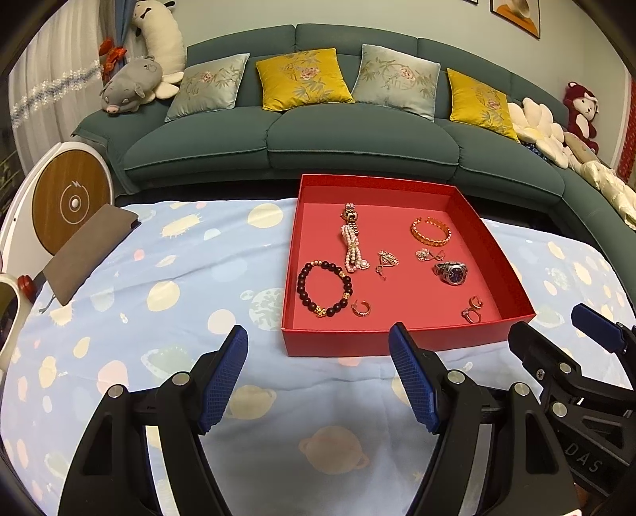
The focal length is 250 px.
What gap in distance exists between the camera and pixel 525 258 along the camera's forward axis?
0.290 meters

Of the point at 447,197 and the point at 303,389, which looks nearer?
the point at 303,389

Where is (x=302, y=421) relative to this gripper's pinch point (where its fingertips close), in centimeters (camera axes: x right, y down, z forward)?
(-1.3, 8.5, 3.2)

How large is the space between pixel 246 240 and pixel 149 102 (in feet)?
4.116

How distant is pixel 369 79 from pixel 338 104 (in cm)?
24.1

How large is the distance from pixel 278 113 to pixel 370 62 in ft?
1.852

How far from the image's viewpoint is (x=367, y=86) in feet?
3.044

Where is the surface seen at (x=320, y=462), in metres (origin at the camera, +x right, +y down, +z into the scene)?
(0.001, 0.144, 0.139)

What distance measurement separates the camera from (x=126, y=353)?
7.28 inches

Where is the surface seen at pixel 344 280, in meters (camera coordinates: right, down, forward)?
(0.026, 0.014, 0.255)

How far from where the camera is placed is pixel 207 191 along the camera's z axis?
3.659 feet

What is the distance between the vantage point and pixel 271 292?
9.78 inches

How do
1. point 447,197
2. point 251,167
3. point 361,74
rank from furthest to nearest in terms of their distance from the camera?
point 361,74
point 251,167
point 447,197

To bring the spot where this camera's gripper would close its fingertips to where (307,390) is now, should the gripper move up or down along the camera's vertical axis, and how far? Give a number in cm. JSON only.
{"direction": "down", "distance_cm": 6.5}

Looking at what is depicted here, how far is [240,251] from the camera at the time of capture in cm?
28.8

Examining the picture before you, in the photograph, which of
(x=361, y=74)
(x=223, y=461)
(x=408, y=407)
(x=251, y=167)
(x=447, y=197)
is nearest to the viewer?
(x=223, y=461)

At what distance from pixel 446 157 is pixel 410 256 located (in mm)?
682

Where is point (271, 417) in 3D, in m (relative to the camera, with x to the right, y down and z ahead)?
(-0.037, 0.118, 0.163)

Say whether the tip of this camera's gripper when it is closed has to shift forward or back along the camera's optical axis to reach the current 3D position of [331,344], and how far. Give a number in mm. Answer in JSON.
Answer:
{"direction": "forward", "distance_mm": 50}

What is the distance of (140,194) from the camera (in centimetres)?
103.2

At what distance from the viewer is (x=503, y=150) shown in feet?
2.412

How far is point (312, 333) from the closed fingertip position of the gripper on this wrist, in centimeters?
3.8

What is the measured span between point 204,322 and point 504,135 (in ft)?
4.692

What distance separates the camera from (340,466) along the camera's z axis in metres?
0.137

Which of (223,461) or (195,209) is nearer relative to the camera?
(223,461)

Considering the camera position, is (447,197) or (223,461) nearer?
(223,461)

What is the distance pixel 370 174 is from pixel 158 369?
2.735 feet
